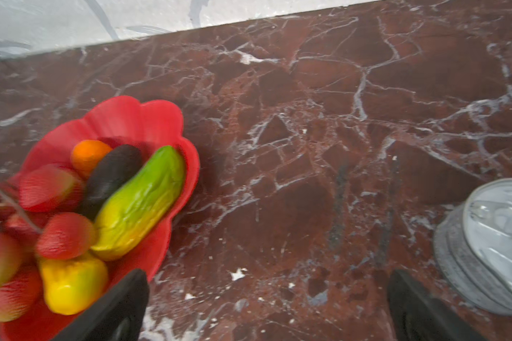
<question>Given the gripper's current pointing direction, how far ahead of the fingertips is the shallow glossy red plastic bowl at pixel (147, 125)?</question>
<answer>23.7 cm</answer>
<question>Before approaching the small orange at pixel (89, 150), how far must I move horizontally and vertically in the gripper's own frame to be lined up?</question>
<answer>21.5 cm to the left / 6.1 cm down</answer>
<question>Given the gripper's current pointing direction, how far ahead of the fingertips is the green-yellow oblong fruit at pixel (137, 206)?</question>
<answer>13.3 cm</answer>
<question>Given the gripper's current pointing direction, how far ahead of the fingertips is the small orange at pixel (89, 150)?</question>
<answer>20.9 cm</answer>
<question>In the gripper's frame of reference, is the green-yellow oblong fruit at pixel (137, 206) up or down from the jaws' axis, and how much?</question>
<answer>8.0 cm down</answer>
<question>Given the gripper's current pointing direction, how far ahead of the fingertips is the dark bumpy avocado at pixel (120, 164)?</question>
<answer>18.7 cm</answer>
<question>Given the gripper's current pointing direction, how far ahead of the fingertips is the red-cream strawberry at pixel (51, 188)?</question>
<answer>13.1 cm</answer>
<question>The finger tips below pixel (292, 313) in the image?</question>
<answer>no</answer>
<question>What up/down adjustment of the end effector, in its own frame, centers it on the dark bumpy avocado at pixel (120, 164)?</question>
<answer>6.6 cm down</answer>
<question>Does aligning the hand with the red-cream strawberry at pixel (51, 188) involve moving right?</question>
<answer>no</answer>
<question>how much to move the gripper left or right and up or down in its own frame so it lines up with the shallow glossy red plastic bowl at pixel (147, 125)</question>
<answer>15.1 cm to the left / 4.1 cm down</answer>
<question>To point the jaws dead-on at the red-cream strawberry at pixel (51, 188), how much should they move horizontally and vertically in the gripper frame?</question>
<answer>20.3 cm to the left / 5.6 cm down</answer>
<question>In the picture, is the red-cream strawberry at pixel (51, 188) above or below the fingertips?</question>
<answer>above</answer>
